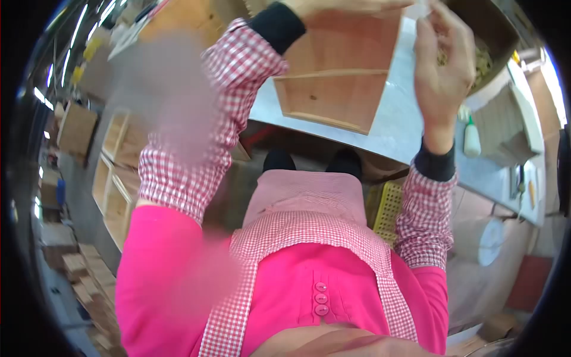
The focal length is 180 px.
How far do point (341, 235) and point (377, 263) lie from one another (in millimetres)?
71

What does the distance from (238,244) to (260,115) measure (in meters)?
0.414

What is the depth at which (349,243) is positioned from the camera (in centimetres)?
19.5

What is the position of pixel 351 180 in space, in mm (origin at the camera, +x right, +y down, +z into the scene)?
(206, 33, 615)

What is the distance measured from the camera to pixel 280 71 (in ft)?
0.553

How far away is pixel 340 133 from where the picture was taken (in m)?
0.468

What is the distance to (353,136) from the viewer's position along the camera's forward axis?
460mm

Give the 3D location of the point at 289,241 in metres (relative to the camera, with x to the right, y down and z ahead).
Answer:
(-0.003, 0.077, 0.189)

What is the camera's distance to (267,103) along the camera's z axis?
0.539m

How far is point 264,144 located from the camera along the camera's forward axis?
1280mm

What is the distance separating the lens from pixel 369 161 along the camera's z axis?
0.744m

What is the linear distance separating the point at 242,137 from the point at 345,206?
2.553ft

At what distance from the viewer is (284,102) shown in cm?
43.1

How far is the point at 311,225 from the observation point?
216mm

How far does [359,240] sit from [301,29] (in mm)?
258

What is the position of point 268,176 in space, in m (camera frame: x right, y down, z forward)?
(-0.087, 0.023, 0.653)

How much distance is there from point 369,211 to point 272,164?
565 millimetres
